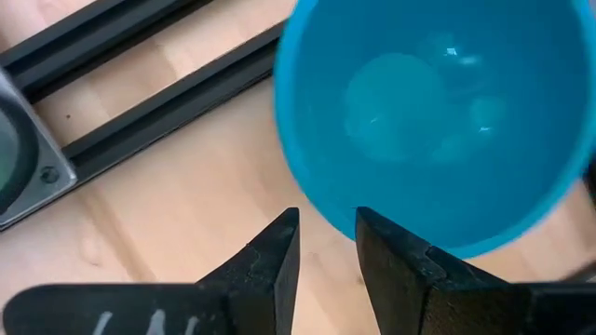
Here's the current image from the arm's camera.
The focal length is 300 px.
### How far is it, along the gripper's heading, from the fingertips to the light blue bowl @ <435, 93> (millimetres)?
102

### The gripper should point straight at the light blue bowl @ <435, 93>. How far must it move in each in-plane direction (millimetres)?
76 to the right; 36 up

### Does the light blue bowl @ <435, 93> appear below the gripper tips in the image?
no

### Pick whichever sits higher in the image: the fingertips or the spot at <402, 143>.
the spot at <402, 143>

